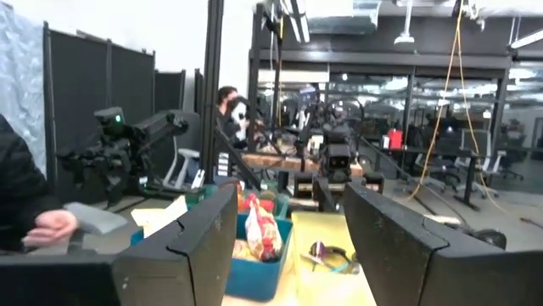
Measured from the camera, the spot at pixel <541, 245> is 283.7cm away.
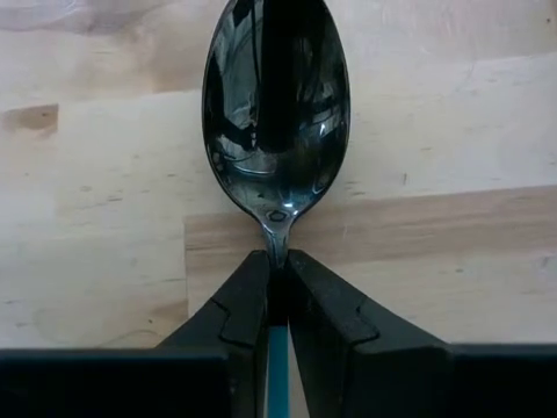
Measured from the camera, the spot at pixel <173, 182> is 13.1cm away.
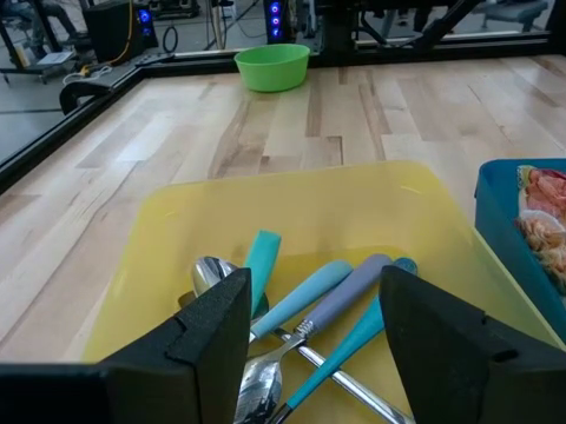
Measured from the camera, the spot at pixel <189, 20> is 499.9cm away.
